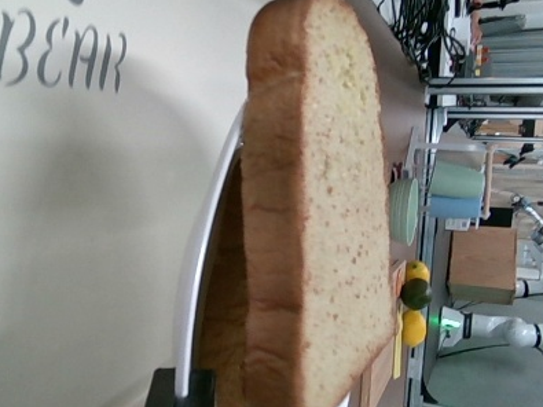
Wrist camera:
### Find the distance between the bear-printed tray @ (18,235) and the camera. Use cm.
Somewhere near 21.4 cm.

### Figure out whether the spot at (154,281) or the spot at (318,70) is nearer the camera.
The nearer one is the spot at (318,70).

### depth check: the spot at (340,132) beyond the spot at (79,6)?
No

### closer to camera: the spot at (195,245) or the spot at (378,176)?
The spot at (195,245) is closer to the camera.

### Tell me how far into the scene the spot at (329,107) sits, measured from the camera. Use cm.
Looks like 19.6 cm.

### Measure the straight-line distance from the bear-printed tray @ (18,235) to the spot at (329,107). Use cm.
13.7 cm

